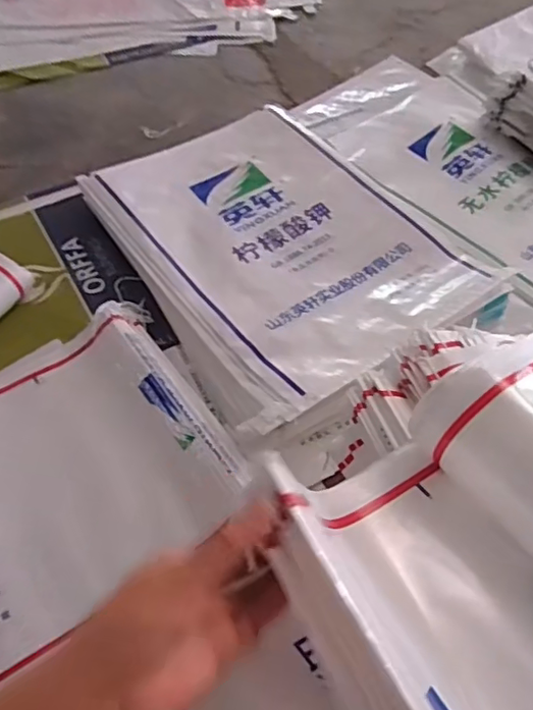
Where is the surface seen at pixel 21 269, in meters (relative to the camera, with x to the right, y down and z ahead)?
(-0.465, -0.153, 1.254)

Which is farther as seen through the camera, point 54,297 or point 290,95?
point 290,95

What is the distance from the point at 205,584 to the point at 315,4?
2034 mm

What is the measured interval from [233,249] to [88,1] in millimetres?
1211

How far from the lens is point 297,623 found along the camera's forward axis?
35.1cm

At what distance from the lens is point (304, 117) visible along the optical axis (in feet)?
5.273

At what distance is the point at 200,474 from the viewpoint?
0.928 metres

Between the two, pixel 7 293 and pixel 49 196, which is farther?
pixel 49 196

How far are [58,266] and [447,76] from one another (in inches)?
45.73

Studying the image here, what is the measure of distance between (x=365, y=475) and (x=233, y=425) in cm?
48.6

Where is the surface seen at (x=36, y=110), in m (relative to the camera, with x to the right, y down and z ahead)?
(-0.547, -0.581, 1.632)

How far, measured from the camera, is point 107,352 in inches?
42.39

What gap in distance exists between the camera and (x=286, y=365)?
1.015 metres

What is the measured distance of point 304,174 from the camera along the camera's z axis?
1.370 m

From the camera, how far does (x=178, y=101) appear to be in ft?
5.537

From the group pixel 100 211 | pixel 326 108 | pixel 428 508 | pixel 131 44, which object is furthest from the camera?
pixel 131 44

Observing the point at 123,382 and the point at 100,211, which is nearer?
the point at 123,382

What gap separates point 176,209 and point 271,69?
2.357 feet

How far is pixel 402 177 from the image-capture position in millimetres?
1403

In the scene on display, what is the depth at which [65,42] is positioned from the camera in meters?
1.846

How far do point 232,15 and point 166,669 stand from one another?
197.8 centimetres

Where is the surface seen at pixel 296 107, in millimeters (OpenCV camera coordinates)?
(91, -635, 1647)

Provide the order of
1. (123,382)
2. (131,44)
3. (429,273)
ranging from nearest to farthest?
(123,382) < (429,273) < (131,44)
